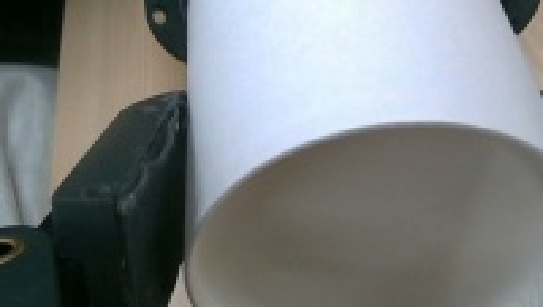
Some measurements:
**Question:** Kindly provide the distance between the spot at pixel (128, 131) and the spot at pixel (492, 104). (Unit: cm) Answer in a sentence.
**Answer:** The spot at pixel (128, 131) and the spot at pixel (492, 104) are 4.9 cm apart.

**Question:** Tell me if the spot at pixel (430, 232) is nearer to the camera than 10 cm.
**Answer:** Yes.

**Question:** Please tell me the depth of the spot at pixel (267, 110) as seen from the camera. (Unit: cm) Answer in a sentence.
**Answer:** From where the picture was taken, the spot at pixel (267, 110) is about 7.2 cm away.

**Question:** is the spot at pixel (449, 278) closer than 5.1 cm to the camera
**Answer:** No.

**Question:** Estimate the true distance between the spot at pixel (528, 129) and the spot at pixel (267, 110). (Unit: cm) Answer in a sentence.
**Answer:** Measured point to point, the spot at pixel (528, 129) and the spot at pixel (267, 110) are 3.2 cm apart.

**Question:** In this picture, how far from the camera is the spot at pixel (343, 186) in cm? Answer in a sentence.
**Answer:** From the viewpoint of this photo, the spot at pixel (343, 186) is 7.4 cm away.

